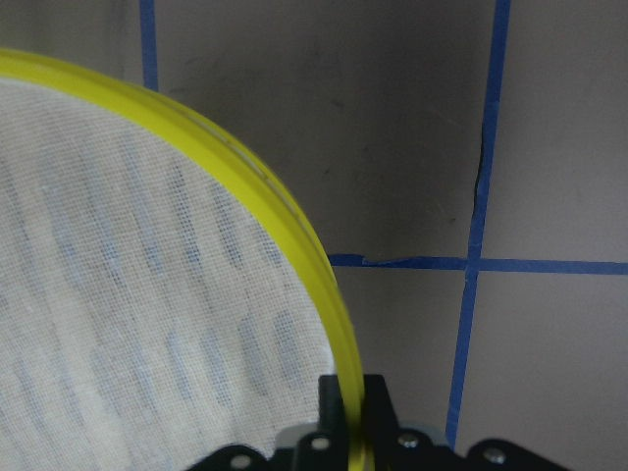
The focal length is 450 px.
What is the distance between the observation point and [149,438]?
0.582 ft

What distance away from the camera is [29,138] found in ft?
0.482

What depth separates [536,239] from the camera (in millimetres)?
339

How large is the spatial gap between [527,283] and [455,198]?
0.089 meters

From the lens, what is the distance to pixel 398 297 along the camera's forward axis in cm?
35.3

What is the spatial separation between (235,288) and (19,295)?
0.080m

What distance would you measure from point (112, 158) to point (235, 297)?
0.205 ft

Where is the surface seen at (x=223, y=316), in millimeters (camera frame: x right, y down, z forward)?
(-35, 31, 165)

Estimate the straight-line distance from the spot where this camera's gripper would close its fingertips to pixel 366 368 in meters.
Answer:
0.217

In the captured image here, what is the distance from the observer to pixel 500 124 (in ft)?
1.045

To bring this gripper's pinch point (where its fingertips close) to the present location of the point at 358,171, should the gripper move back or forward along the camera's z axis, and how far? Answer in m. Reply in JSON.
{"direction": "forward", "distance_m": 0.169}

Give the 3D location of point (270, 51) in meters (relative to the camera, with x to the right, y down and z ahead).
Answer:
(-0.034, -0.124, 0.309)

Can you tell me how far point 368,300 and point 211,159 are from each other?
258 mm

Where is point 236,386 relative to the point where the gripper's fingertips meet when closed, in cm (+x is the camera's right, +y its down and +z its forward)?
(-4.2, -0.3, 1.0)

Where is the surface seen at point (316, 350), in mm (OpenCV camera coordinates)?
(-1, 41, 158)

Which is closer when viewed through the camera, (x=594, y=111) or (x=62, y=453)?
(x=62, y=453)

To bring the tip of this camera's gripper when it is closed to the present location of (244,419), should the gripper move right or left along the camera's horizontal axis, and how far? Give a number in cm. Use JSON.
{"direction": "left", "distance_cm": 3.9}

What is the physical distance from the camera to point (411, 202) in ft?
1.095

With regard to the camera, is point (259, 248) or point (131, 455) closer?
point (259, 248)

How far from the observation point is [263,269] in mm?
157

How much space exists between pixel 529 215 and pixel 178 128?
293 mm

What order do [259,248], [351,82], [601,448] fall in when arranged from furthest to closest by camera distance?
1. [601,448]
2. [351,82]
3. [259,248]

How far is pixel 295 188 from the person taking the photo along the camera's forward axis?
1.091ft

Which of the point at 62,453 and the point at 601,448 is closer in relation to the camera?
the point at 62,453

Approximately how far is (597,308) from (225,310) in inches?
12.36

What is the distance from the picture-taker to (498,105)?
12.42 inches

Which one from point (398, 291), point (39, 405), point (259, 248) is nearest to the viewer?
point (259, 248)
